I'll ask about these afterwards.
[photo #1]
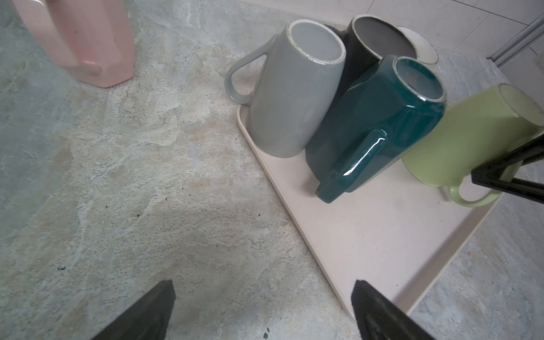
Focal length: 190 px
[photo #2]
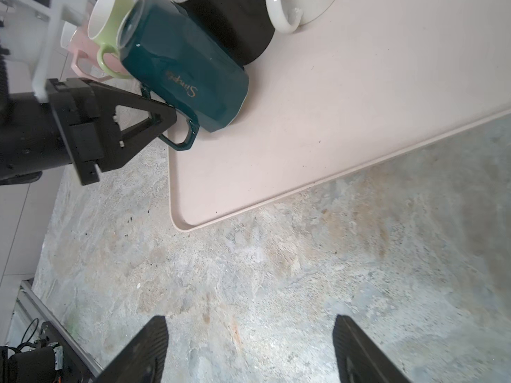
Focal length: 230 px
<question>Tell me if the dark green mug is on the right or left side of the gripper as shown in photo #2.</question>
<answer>left</answer>
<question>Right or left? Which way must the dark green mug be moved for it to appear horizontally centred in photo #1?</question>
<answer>left</answer>
